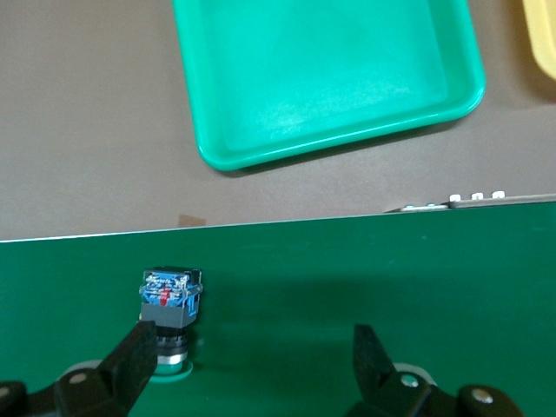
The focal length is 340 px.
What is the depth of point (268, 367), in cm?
24.7
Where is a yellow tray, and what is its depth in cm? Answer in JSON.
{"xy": [541, 30], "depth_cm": 26.1}
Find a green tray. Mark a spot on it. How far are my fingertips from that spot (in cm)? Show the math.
Where the fingertips would meet: pixel (258, 332), depth ≈ 16.4 cm
Green tray: pixel (290, 77), depth ≈ 32.4 cm
Forward = object depth - fingertip depth = 32.4 - 16.4 = 16.0 cm
Right of the fingertips ≈ 2.1 cm
Down from the fingertips ≈ -18.7 cm
Straight-line distance = sqrt(forward^2 + right^2 + down^2) = sqrt(16.0^2 + 2.1^2 + (-18.7)^2) = 24.7 cm
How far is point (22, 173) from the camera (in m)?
0.38
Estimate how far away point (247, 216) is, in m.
0.33
